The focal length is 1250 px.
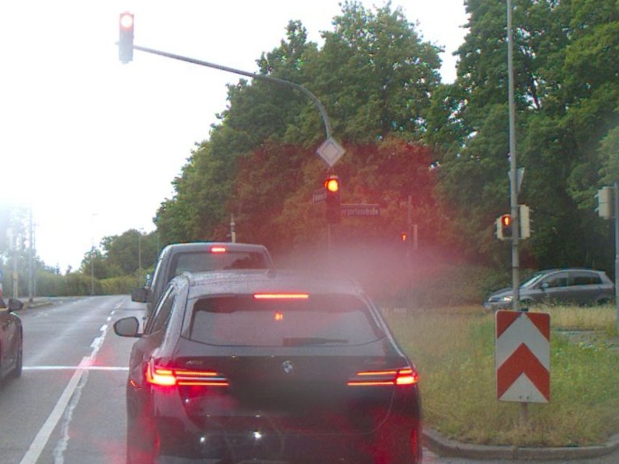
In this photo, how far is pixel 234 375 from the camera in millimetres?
7223

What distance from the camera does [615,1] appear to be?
4867 centimetres

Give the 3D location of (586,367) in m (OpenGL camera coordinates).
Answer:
(2.80, -1.31, -13.01)

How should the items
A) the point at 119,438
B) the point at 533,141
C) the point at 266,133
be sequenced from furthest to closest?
1. the point at 266,133
2. the point at 533,141
3. the point at 119,438

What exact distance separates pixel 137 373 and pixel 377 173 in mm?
54985

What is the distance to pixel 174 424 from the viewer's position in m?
7.20

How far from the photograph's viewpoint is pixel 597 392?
1146cm

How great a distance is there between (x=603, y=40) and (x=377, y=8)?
2032 cm

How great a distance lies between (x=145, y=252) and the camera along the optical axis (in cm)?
732

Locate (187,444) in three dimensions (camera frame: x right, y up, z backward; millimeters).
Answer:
(-706, -1181, -7227)

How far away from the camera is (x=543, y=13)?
53.7 m

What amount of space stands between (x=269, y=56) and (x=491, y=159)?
926 inches

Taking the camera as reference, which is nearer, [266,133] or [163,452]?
[163,452]

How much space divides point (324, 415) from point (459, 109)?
2009 inches

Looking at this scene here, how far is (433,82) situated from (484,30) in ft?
33.9

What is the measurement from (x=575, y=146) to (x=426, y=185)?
29.2ft

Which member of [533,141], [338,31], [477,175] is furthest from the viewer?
[338,31]

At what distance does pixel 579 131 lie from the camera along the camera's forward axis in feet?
160

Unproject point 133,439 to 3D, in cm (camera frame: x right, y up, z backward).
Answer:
(-102, -115, -719)

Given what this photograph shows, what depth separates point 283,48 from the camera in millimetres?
73281

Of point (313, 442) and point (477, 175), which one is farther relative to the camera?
point (477, 175)

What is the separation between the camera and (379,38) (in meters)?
63.7

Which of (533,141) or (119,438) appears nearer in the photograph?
(119,438)
